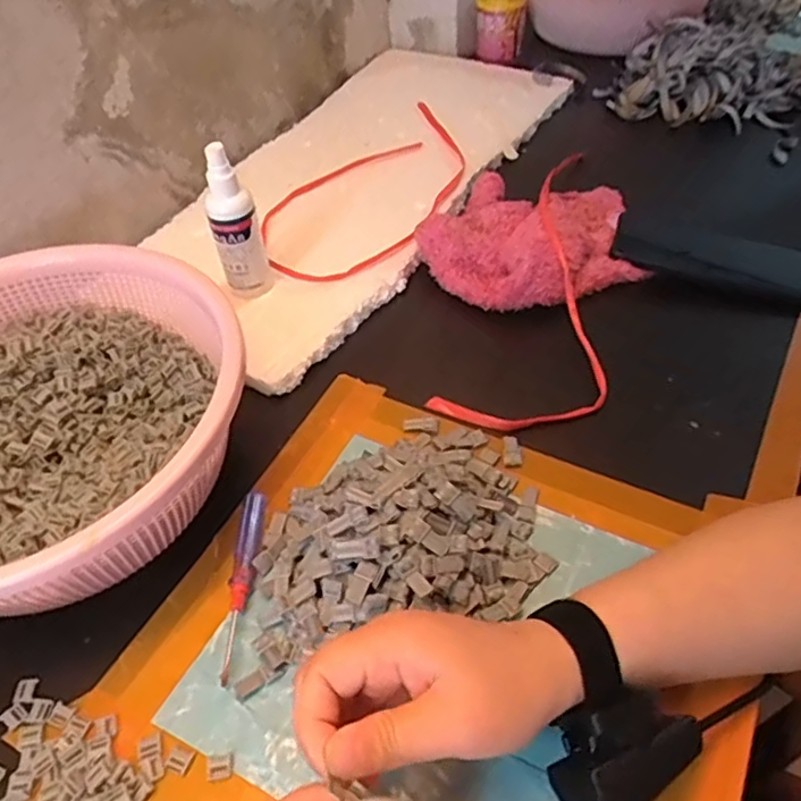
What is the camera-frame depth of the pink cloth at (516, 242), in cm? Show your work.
Opposite edges: (429, 272), (649, 272)
True size parallel to the image plane ~ 18.9 cm
Size in the image = 649 - 429 = 220 px
Focal length ~ 670 px
Depth = focal length * true size / size in the image = 670 * 18.9 / 220 = 57.6 cm
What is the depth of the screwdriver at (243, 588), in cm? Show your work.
Opposite edges: (258, 491), (223, 687)
True size parallel to the image plane ~ 12.2 cm
Size in the image = sqrt((258 - 223)**2 + (687 - 491)**2) = 199 px
Depth = focal length * true size / size in the image = 670 * 12.2 / 199 = 41.1 cm
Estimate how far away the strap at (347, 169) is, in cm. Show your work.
Opposite edges: (273, 269), (455, 141)
True size parallel to the image plane ~ 20.7 cm
Size in the image = sqrt((455 - 273)**2 + (269 - 141)**2) = 223 px
Depth = focal length * true size / size in the image = 670 * 20.7 / 223 = 62.2 cm
